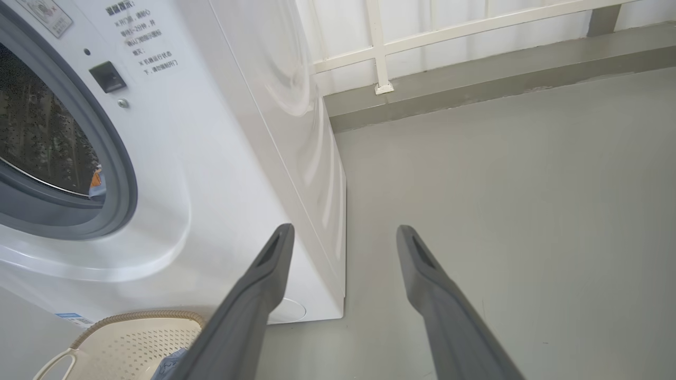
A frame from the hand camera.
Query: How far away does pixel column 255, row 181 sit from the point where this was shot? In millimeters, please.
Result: 247
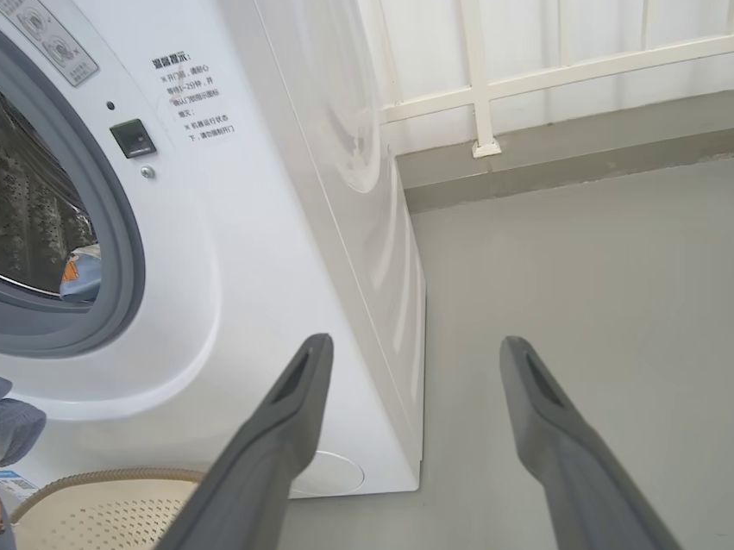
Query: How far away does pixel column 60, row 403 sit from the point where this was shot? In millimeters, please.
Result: 473
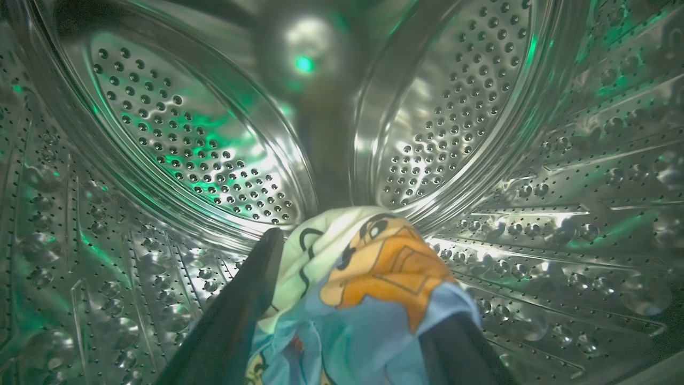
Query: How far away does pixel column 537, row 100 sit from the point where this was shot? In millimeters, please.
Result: 246
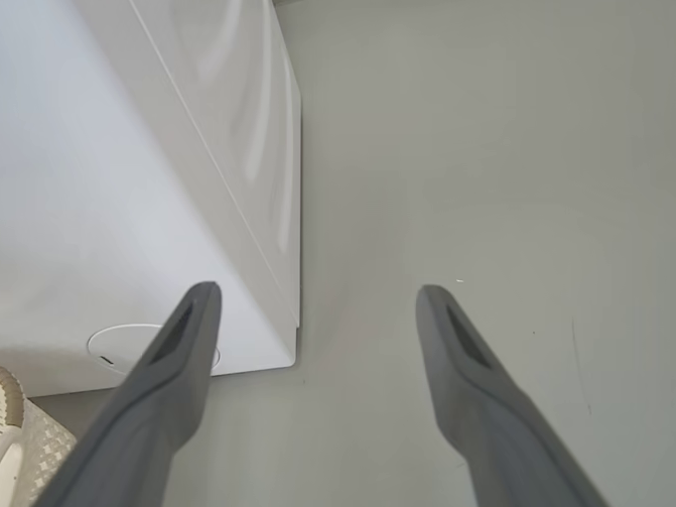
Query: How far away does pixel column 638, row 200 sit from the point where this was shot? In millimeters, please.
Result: 467
